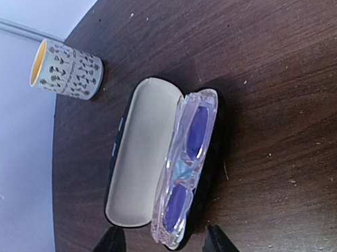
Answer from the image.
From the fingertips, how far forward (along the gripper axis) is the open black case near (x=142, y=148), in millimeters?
122 mm along the approach axis.
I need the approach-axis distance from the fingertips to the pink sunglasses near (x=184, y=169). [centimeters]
Approximately 10.8 cm.
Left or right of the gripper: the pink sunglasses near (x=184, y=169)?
The pink sunglasses near (x=184, y=169)? right.
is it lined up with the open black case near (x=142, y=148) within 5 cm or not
yes
